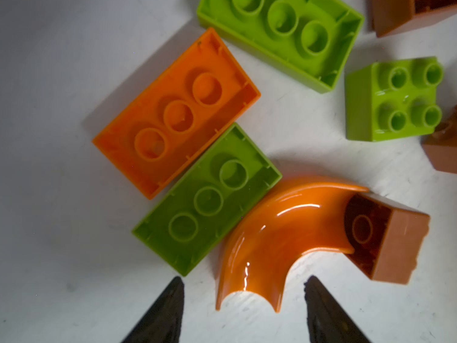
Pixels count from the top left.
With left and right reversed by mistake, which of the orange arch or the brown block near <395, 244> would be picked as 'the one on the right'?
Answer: The orange arch
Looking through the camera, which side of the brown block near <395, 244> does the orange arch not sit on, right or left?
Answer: Right
